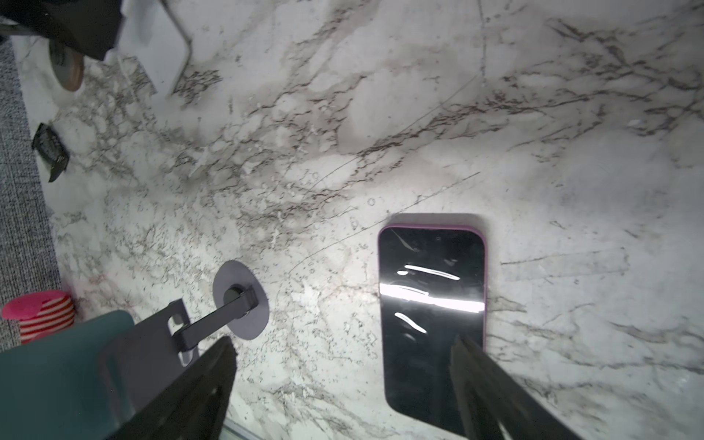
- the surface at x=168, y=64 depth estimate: 26.0 centimetres
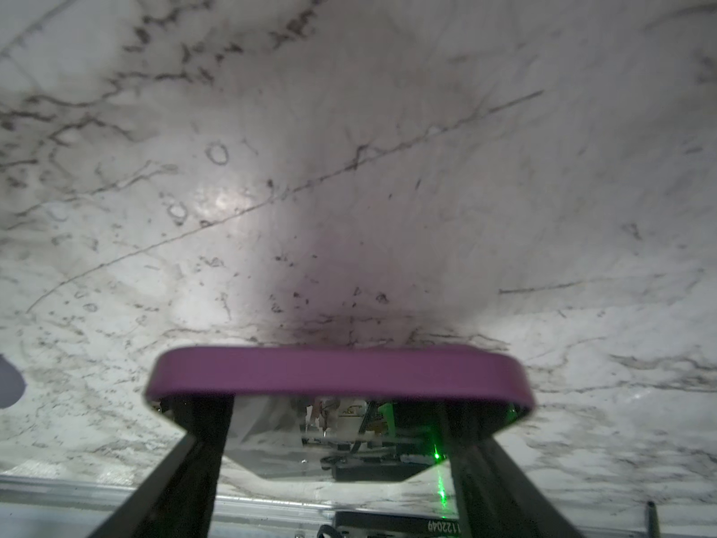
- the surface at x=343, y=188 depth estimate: 7.8 centimetres
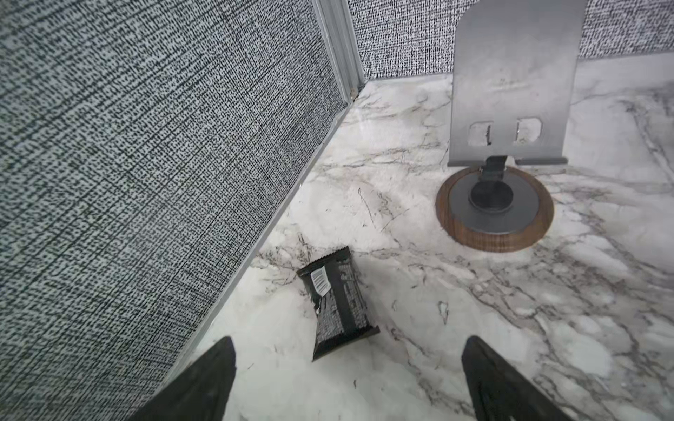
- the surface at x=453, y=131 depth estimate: 17.5 centimetres
